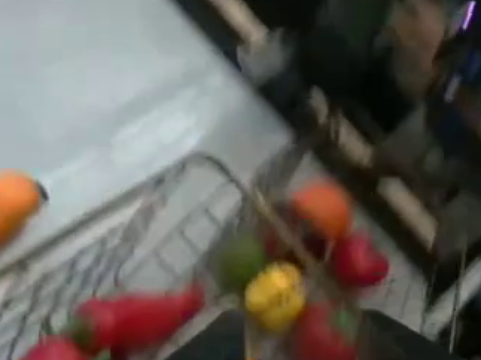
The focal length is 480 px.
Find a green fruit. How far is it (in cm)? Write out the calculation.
Position in the image: (244, 259)
Opposite edges: (219, 280), (258, 241)
Apparent size = √((258 − 219)² + (280 − 241)²) = 55 px
Actual size ≈ 5.1 cm
Depth = focal length × actual size ÷ apparent size = 480 × 5.1 ÷ 55 = 44.5 cm
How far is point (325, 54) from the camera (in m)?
0.63
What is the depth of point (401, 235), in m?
0.73
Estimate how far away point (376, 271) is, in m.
0.54
